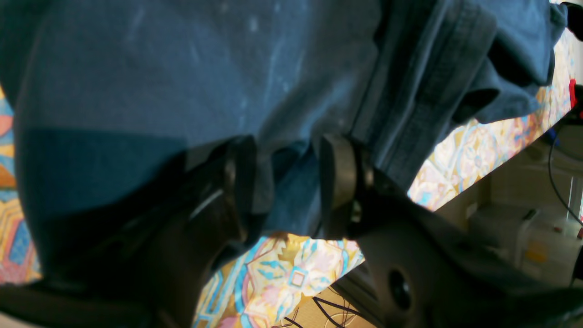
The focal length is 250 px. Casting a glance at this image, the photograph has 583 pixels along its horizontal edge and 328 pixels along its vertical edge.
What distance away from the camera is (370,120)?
14.9 centimetres

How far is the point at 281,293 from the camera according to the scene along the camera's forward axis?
16.0cm

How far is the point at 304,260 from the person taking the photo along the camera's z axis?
16.6 cm

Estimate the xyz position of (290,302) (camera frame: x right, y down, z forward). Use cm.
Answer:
(-0.3, 9.1, 16.6)

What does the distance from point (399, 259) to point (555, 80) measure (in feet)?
1.644

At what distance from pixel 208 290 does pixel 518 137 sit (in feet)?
1.339

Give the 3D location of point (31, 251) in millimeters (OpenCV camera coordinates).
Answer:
(-104, 33, 95)

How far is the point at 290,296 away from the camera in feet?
0.540

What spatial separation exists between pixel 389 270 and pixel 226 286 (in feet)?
0.329

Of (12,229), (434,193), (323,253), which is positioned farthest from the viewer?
(434,193)

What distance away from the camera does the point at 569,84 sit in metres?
0.410

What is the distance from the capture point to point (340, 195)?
3.34 inches

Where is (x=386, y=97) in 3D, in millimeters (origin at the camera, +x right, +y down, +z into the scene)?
(54, -41, 147)

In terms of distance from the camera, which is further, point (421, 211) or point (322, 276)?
point (322, 276)

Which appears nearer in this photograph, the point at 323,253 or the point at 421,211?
the point at 421,211

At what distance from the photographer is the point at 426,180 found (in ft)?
0.766

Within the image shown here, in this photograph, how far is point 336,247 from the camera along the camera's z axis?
0.589 feet

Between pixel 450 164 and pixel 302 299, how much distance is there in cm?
19.6

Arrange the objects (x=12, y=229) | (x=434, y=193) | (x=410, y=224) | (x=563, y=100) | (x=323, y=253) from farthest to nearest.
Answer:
(x=563, y=100)
(x=434, y=193)
(x=323, y=253)
(x=12, y=229)
(x=410, y=224)

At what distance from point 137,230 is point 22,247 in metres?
0.075

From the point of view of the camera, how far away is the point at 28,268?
9.5 centimetres

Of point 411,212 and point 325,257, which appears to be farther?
point 325,257
